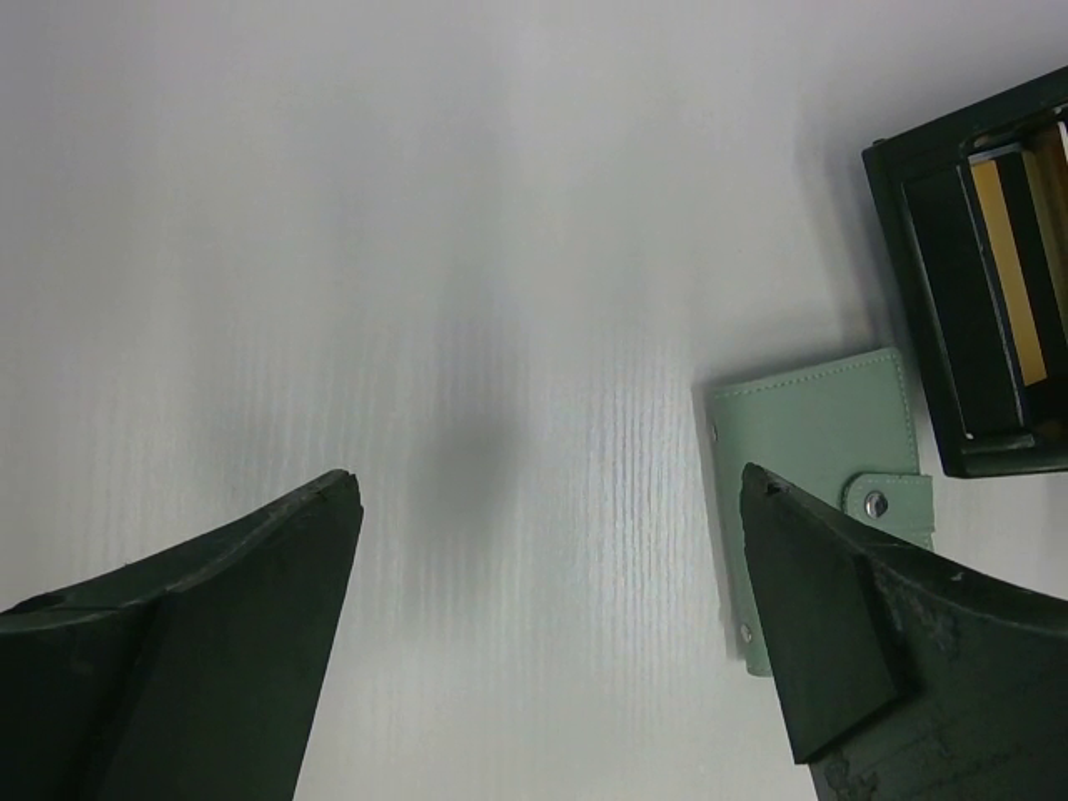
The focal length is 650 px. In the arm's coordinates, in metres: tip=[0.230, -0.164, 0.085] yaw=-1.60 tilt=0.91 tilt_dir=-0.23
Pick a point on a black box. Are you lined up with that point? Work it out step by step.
Black box: pixel (977, 284)
Going straight down, the gripper lands at: (496, 462)
Gap right in the picture: about 0.151 m
Gap up in the picture: about 0.057 m
Picture right, in the arm's axes = (cos(yaw), sin(yaw)) = (cos(-1.60), sin(-1.60)) = (-0.029, -1.000)
Picture up, in the arm's axes = (-sin(yaw), cos(yaw)) = (1.000, -0.029)
Move = gap right * picture right + gap up * picture up = 0.151 * (-0.029, -1.000) + 0.057 * (1.000, -0.029) = (0.053, -0.153) m
Target = tip + move = (0.230, -0.164) + (0.053, -0.153) = (0.283, -0.317) m
Length of the move = sqrt(0.053^2 + (-0.153)^2) = 0.162 m
Lined up (within 0.02 m)? 0.162 >= 0.02, so no
